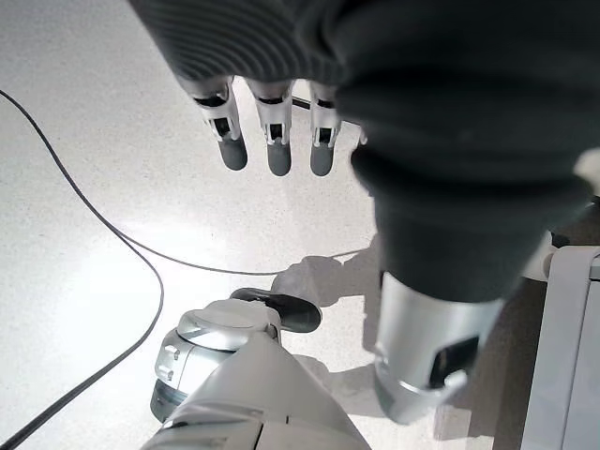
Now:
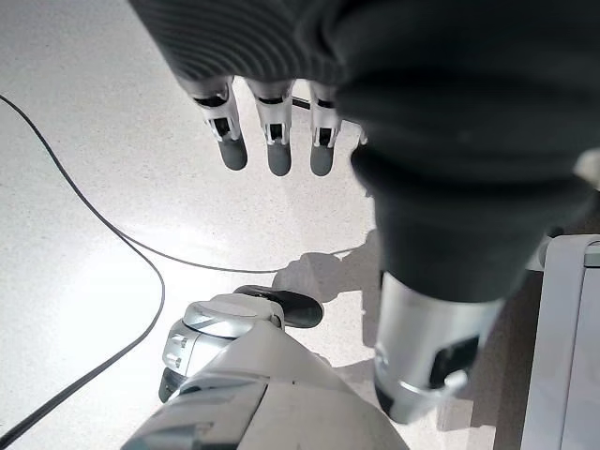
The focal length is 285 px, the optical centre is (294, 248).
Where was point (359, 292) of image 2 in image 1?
[359, 298]
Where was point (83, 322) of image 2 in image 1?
[80, 321]
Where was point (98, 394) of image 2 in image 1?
[94, 393]
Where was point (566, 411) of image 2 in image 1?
[566, 425]
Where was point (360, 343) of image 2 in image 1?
[359, 349]
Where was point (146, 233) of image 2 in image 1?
[145, 233]
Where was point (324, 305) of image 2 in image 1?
[323, 309]
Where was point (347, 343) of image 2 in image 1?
[345, 349]
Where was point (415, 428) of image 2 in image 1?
[412, 436]
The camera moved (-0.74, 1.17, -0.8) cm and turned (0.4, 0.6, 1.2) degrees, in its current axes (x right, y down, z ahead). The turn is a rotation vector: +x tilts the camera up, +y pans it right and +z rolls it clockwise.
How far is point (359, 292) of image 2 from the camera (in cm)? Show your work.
Same point in image 1: (359, 298)
Lens distortion: small
With the camera's turn undone = (359, 298) rotated by (-0.4, -0.6, -1.2) degrees = (357, 299)
Disparity in y = 299 − 292 = 7 px, too small to triangulate
Depth by eye ≈ 67.9 cm
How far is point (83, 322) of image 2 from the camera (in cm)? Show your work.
Same point in image 1: (80, 321)
Lens distortion: small
With the camera's turn undone = (80, 321) rotated by (-0.4, -0.6, -1.2) degrees = (77, 328)
Disparity in x = 77 − 83 = -6 px, too small to triangulate
Depth by eye ≈ 62.1 cm
